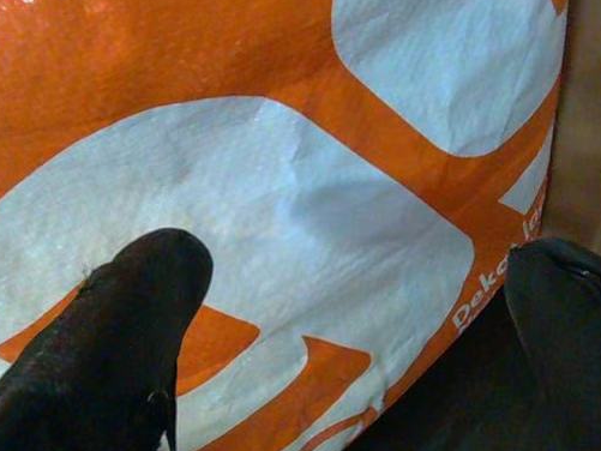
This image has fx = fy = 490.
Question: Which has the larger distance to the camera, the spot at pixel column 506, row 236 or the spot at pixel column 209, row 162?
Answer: spot at pixel column 506, row 236

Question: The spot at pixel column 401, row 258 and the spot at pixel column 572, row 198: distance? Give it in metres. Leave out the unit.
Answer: 0.126

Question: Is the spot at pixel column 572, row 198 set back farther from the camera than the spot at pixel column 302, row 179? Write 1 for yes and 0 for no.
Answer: 1

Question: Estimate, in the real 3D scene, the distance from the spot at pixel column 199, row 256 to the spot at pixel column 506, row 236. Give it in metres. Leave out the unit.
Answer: 0.192

